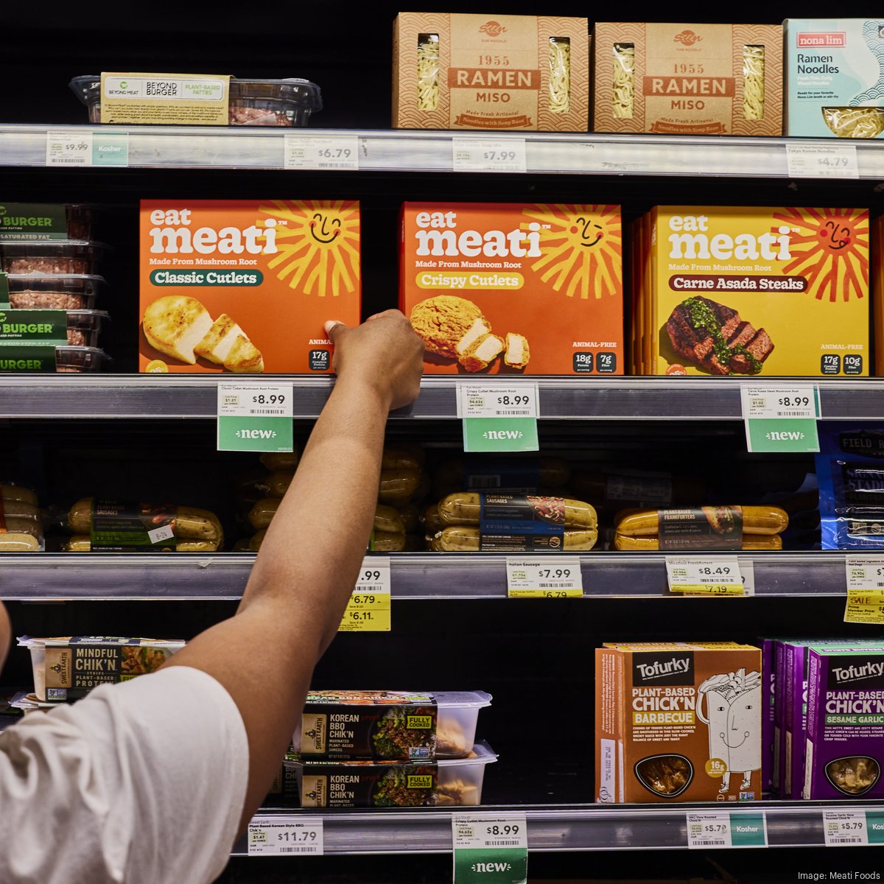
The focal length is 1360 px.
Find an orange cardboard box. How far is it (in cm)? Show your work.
Pixel: (514, 287)
Edges: (401, 269), (622, 305)
Span in pixels = √((622 - 401)² + (305 - 269)²) = 224 px
Actual span ≈ 19.2 cm
Distance = focal length · actual span / span in pixels = 1360 · 19.2 / 224 = 116.6 cm
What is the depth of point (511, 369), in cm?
115.6
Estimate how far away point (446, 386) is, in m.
1.123
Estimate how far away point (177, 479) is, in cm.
137.4
